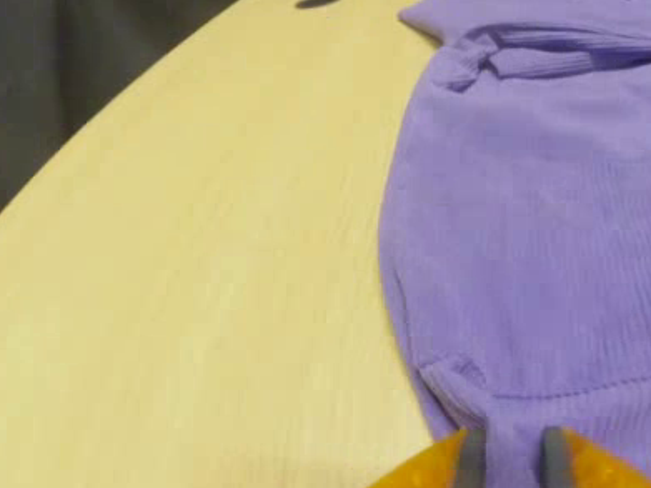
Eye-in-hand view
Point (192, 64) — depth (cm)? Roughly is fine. It's about 54 centimeters away.
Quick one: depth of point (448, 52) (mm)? I'd estimate 366 millimeters.
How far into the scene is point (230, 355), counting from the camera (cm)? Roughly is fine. Approximately 22 centimeters.
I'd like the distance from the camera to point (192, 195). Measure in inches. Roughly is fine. Estimated at 13 inches.
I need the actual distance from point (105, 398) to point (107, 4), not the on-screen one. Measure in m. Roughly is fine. I get 1.05 meters.
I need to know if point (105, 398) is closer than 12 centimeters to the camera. no
